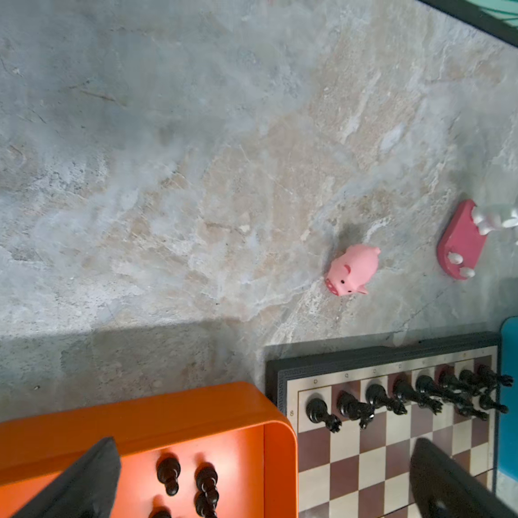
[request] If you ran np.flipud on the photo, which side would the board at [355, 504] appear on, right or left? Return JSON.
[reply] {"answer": "right"}
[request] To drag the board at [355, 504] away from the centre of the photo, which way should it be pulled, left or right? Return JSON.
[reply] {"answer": "right"}
